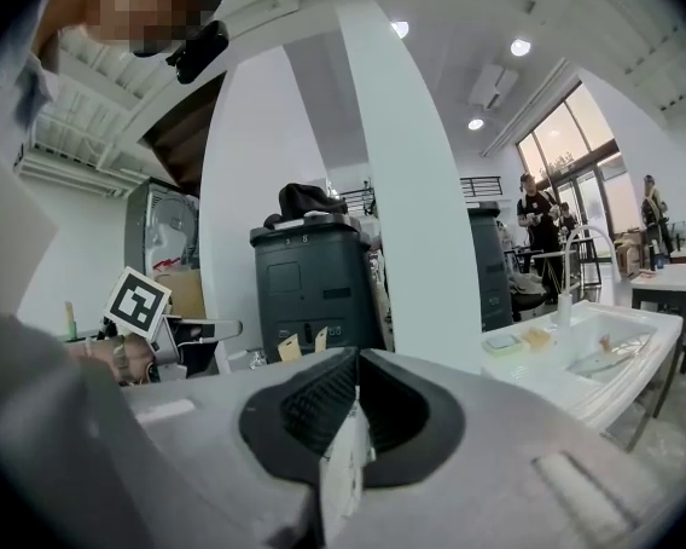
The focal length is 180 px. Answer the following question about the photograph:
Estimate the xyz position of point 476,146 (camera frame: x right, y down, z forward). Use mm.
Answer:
(5093, -4801, 4970)

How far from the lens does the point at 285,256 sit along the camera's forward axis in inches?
30.91

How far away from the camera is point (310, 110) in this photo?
372.6 centimetres

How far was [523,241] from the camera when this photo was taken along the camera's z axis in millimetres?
3992

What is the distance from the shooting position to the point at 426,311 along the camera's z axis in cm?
38.1

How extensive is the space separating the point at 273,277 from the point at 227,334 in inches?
22.50

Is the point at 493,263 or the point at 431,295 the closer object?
the point at 431,295

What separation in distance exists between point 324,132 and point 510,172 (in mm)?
6435

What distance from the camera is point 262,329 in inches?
33.51

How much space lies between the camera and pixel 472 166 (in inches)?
198.71

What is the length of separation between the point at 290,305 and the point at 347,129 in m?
5.72

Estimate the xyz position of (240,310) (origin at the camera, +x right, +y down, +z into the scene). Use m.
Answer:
(-0.553, 0.200, 0.928)

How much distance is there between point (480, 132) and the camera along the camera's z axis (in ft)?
14.09

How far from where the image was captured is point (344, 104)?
11.803ft

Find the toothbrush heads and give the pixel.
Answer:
[288, 344]

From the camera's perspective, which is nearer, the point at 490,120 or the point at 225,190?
the point at 225,190

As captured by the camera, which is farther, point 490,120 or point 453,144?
point 453,144

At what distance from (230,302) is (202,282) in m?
0.17
